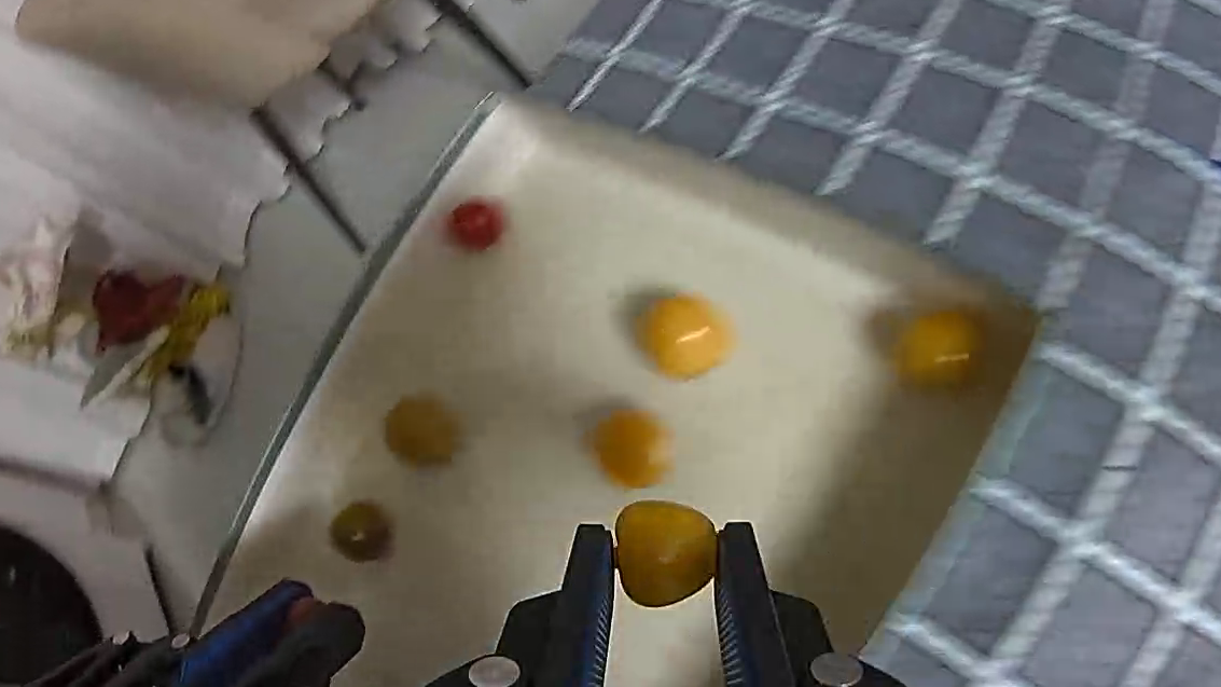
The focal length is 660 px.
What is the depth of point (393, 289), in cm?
23.6
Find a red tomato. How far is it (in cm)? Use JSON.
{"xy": [474, 224], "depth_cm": 23.4}
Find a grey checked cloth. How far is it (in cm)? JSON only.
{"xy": [1026, 98], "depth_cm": 18.4}
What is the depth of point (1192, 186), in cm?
15.4
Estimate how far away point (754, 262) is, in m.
0.203
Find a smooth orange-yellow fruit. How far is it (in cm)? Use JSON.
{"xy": [666, 546], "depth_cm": 11.6}
